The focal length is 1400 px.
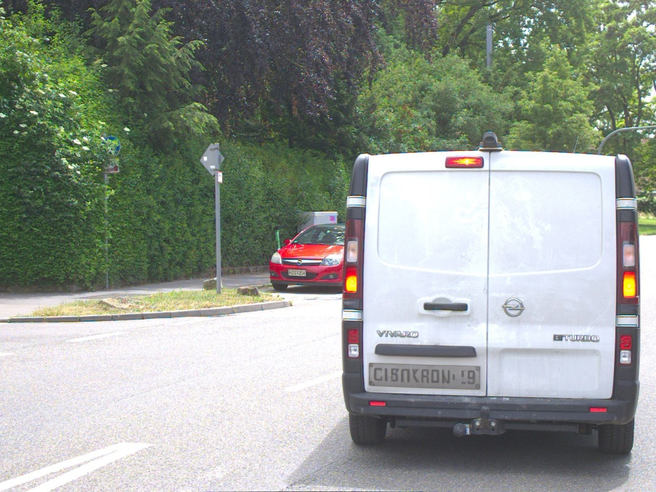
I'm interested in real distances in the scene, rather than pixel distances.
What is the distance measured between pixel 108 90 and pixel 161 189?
2384 mm

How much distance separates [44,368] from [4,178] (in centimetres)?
1199

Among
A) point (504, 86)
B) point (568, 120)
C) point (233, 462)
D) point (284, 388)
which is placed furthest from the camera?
point (504, 86)

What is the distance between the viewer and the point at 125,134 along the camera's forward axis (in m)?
28.6

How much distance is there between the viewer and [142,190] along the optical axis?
94.9 feet

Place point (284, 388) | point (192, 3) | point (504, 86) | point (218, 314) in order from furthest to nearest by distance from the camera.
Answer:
1. point (504, 86)
2. point (192, 3)
3. point (218, 314)
4. point (284, 388)

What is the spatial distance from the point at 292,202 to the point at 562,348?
2836 cm

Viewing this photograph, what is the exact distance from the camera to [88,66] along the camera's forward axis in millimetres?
28311

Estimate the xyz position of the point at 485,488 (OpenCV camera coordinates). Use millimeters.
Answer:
(901, 1379, 8072)

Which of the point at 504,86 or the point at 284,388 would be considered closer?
the point at 284,388

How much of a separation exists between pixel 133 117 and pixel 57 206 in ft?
12.6

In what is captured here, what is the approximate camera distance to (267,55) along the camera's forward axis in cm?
3231

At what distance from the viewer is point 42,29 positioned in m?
28.7

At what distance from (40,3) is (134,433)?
23742mm

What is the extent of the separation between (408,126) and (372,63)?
2540 millimetres

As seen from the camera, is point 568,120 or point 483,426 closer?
point 483,426

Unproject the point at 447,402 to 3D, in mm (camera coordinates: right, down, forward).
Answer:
(710, 924, 8390)

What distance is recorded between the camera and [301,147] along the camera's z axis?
42.8m

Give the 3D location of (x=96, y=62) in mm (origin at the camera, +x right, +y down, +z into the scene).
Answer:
(-4972, -3929, 30186)

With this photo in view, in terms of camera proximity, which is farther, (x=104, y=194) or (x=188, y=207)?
(x=188, y=207)

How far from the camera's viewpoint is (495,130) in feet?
162

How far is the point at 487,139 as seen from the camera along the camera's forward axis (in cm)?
4899

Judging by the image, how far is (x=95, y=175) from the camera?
27.1 metres
